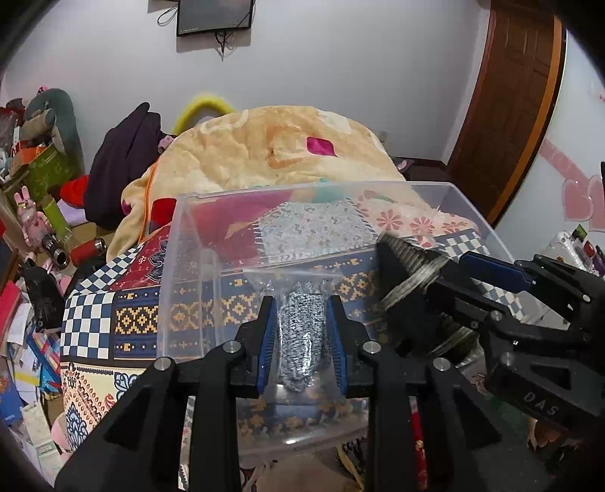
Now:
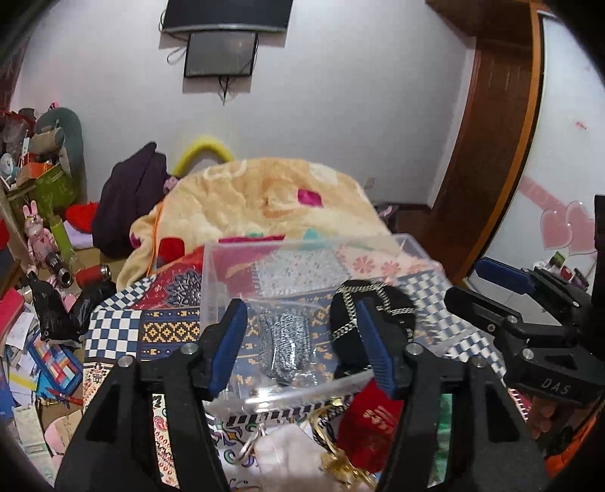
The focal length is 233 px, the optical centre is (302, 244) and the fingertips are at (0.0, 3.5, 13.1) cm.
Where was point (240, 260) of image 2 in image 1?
[241, 216]
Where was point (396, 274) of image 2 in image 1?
[432, 233]
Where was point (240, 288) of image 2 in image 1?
[240, 253]
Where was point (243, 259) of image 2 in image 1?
[245, 215]
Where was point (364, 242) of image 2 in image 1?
[388, 192]
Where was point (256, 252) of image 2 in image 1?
[260, 205]
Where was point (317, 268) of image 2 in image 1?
[334, 224]
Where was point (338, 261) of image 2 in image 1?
[359, 215]
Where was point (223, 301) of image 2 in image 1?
[211, 274]
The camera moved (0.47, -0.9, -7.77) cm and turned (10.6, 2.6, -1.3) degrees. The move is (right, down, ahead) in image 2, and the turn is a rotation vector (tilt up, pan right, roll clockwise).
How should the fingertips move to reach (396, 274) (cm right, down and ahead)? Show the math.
Match in image 1: (432, 233)
Lens distortion: too large to triangulate
Depth by eye: about 32.6 cm
Right of the camera: about 14.0 cm
Down from the camera: about 4.4 cm
Offset = (right, down, depth) - fingertips = (14.0, 4.4, 32.6) - (0.0, 3.5, 13.1) = (14.0, 0.9, 19.5) cm
Would closing now pinch that exact spot? no
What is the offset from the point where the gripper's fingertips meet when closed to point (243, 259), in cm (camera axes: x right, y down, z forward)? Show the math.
Match in image 1: (245, 215)
Lens distortion: small
Corrected for the turn = (245, 215) rotated by (-10.6, -2.6, 1.3) degrees = (234, 257)
Disparity in x = 234 - 243 = -9 px, too small to triangulate
Depth by eye: about 25.1 cm
Right of the camera = (x - centre x) * depth / focal length = (243 - 302) * 25.1 / 233 = -6.4 cm
Down from the camera = (y - centre y) * depth / focal length = (259 - 244) * 25.1 / 233 = 1.6 cm
Offset = (right, down, depth) - fingertips = (-6.4, 1.6, 25.1) - (0.0, 3.5, 13.1) = (-6.4, -1.9, 12.0) cm
Would closing now pinch that exact spot? no
